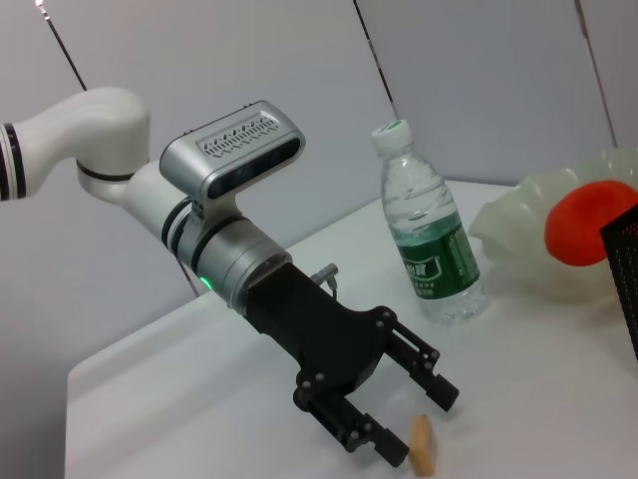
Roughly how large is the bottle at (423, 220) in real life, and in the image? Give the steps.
Real size ≈ 18.2 cm
Edges: (388, 125), (461, 319)
Size in pixels = √((461 - 388)² + (319 - 125)²) = 207 px
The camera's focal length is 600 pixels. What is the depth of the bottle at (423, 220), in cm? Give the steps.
Distance from the camera = focal length × real size / size in pixels = 600 × 18.2 / 207 = 52.8 cm
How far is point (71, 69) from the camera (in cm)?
77.6
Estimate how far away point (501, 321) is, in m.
0.51
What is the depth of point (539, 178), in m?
0.62
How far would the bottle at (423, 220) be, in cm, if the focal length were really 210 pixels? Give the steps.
Distance from the camera = focal length × real size / size in pixels = 210 × 18.2 / 207 = 18.5 cm
